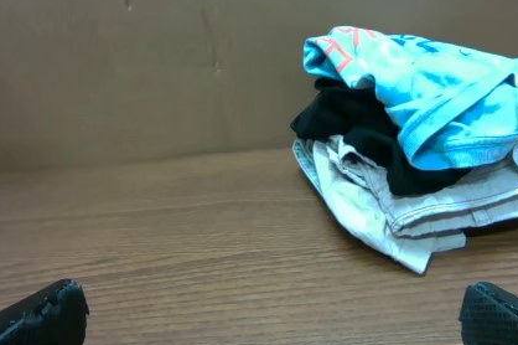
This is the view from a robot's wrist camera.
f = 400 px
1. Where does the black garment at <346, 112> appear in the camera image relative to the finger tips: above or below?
above
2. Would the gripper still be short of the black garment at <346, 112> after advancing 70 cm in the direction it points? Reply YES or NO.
NO
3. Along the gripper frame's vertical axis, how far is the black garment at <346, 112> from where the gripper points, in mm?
66 mm down
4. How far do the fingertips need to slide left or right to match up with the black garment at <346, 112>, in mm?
77 mm to the right
